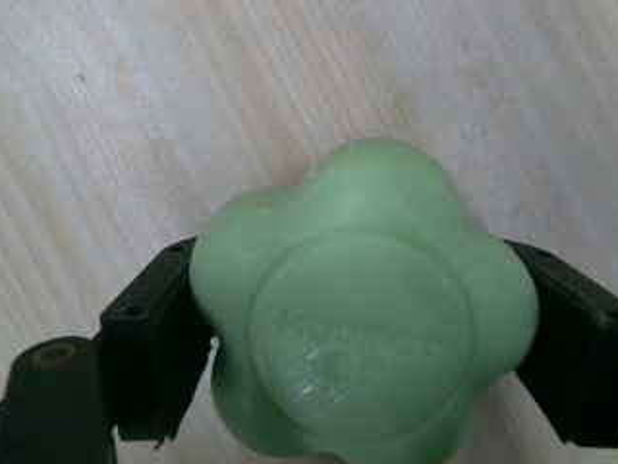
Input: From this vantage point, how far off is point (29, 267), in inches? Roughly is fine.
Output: 4in
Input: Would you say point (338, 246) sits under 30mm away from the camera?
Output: no
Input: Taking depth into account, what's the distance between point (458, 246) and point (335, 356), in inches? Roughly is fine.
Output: 1in
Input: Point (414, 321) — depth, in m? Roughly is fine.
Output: 0.06m
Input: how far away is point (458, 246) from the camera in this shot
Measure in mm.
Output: 64mm
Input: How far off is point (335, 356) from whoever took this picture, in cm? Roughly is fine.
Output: 6cm
